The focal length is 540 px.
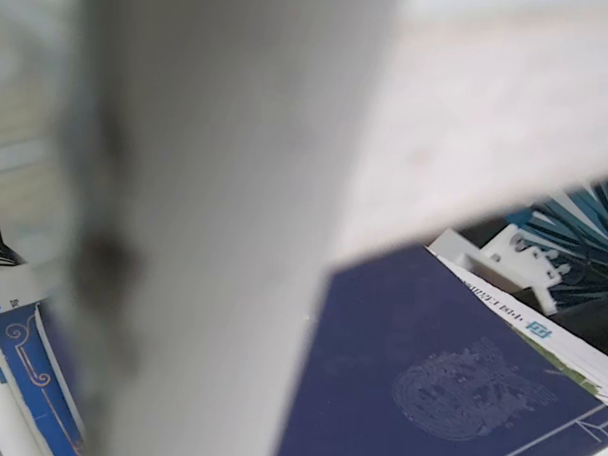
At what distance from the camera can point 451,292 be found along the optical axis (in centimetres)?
28.0

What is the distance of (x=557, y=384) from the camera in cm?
24.4

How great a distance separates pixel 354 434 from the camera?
194 mm

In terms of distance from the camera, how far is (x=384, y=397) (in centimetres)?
21.4

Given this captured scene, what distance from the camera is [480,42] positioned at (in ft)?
0.168

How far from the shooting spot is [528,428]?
0.722 feet

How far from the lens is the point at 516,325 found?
0.293 meters

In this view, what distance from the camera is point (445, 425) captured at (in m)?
0.210

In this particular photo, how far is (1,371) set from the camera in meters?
0.192
